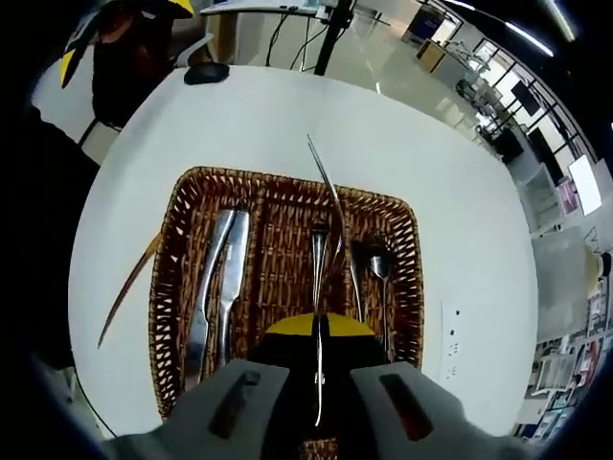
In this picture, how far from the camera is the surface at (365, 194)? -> 20.4 centimetres
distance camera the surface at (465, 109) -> 299.7 centimetres
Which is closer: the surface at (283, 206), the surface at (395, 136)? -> the surface at (283, 206)
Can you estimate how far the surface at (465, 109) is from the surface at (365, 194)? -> 490.3 centimetres
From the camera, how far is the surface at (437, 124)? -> 41.6 centimetres
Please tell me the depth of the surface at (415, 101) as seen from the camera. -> 220.1 centimetres
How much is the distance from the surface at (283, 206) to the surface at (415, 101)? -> 294.9 centimetres
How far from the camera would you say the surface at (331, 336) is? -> 8.3 centimetres
